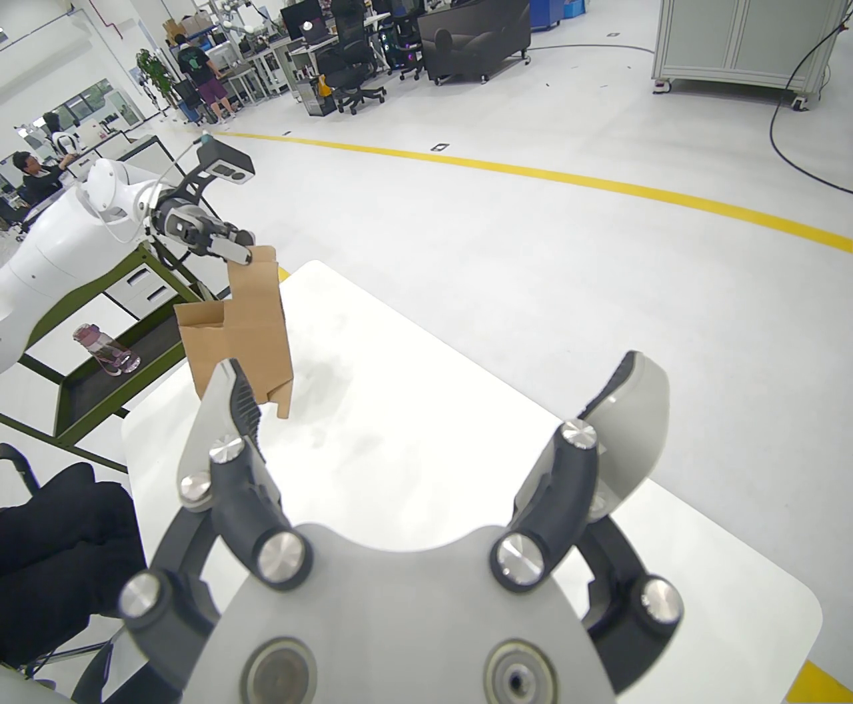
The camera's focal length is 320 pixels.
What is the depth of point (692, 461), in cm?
84.3
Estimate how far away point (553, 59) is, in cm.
324.3
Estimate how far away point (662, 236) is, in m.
1.370
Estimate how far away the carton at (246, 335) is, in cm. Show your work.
True size ~ 13.6 cm
Edges: (183, 344), (286, 330)
Apparent size = sqrt((286 - 183)**2 + (344 - 330)**2) = 104 px
Depth = focal length * true size / apparent size = 320 * 13.6 / 104 = 41.8 cm
